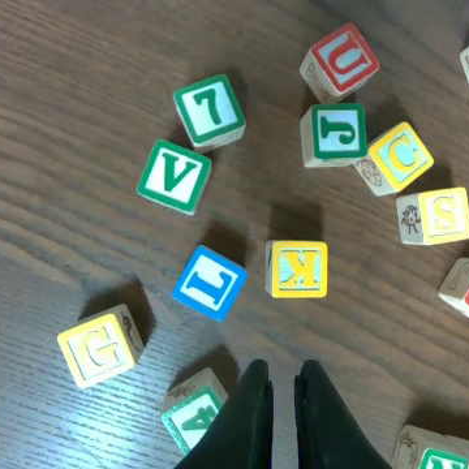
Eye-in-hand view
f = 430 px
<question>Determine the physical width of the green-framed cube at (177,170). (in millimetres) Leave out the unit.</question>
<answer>31</answer>
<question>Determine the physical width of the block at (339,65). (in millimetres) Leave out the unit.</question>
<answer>40</answer>
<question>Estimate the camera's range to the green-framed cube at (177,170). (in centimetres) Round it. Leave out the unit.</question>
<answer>22</answer>
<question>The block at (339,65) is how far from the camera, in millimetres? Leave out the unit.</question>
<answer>230</answer>
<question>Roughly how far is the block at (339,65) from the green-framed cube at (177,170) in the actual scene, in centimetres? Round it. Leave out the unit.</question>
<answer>10</answer>
